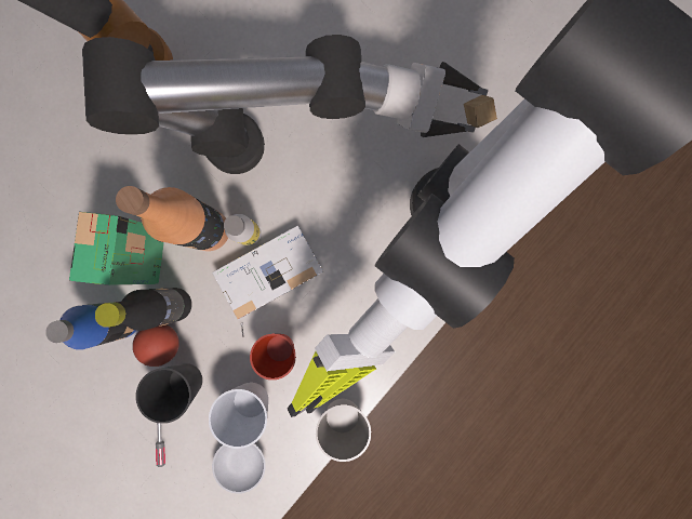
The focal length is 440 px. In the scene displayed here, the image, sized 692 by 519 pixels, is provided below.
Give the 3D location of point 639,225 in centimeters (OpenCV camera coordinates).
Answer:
(111.9, -13.0, 167.1)

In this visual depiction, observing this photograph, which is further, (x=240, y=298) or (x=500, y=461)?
(x=500, y=461)

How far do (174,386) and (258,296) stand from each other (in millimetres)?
220

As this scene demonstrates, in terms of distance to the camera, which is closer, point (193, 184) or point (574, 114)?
point (574, 114)

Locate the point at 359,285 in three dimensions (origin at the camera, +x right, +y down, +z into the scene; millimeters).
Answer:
(24, 48, 786)

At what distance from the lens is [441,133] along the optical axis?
2.323ft

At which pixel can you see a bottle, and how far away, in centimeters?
(242, 229), 67.4 centimeters

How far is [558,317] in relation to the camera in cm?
164.7

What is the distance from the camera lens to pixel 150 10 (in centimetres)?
80.1

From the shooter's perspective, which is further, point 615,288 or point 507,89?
point 615,288

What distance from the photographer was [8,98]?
787 mm

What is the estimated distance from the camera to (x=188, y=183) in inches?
31.01

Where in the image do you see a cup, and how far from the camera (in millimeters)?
[168,391], 752 millimeters

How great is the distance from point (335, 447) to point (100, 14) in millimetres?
735

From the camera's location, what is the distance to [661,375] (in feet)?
5.401

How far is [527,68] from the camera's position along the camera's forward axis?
0.812 meters

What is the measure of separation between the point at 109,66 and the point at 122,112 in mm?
53

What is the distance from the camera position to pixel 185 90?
1.770 feet

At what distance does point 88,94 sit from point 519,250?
150.1 centimetres
